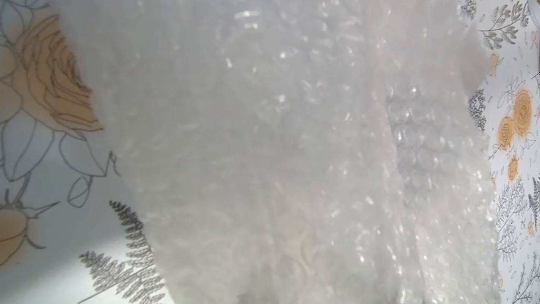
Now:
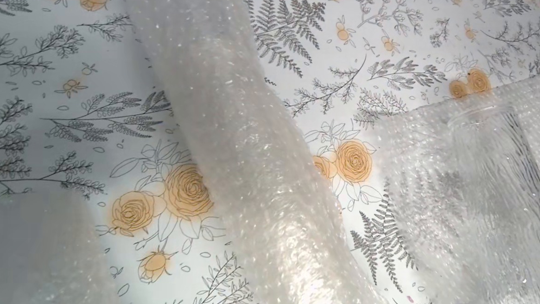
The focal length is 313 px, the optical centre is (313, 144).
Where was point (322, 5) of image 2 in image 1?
out of view
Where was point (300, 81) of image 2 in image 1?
out of view
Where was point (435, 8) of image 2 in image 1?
out of view
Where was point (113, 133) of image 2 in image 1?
out of view
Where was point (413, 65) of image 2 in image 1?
out of view
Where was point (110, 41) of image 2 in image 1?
out of view
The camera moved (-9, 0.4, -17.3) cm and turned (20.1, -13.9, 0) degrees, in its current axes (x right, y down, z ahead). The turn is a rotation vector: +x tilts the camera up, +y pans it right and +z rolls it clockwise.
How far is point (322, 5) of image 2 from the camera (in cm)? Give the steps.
In image 1: out of view, so can't triangulate
Depth ≈ 33.4 cm
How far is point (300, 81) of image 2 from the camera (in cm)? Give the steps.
In image 1: out of view, so can't triangulate
Depth ≈ 30.2 cm
